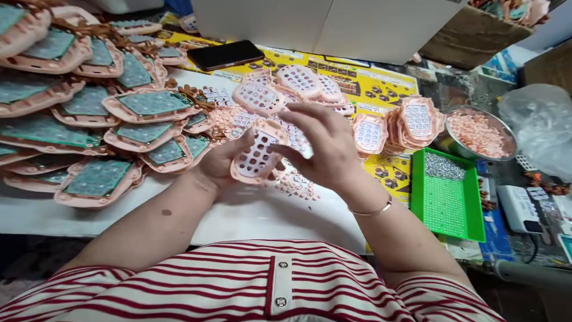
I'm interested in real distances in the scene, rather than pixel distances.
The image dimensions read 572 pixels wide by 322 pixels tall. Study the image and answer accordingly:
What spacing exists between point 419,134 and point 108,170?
0.520m

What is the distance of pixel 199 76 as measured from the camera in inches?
17.48

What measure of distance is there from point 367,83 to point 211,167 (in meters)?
0.534

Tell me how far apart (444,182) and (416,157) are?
0.332ft

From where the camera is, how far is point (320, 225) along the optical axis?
32.5 centimetres

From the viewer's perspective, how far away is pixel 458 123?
485 mm

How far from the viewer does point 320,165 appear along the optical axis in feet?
0.632

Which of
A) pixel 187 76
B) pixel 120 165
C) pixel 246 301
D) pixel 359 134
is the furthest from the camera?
pixel 187 76

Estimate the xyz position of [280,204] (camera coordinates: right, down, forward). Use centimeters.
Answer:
(-0.9, 10.4, 32.8)

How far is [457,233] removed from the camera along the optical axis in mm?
367

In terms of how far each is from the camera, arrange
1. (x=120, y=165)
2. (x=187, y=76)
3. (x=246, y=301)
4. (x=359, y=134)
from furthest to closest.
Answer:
(x=187, y=76)
(x=359, y=134)
(x=120, y=165)
(x=246, y=301)

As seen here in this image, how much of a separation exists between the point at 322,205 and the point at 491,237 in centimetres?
42.8

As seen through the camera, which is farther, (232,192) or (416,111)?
(416,111)

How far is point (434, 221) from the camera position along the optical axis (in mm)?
366

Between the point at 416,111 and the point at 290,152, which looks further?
the point at 416,111

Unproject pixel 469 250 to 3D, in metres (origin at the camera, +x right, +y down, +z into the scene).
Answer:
(0.398, 0.255, 0.365)

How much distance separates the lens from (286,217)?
32.0 centimetres

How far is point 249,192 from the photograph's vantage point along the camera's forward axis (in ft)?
1.075

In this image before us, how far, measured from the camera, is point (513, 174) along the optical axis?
0.528 m

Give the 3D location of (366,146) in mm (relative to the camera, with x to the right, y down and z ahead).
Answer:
(159, -38, 369)

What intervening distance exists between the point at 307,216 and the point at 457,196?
14.57 inches

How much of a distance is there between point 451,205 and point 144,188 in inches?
24.05
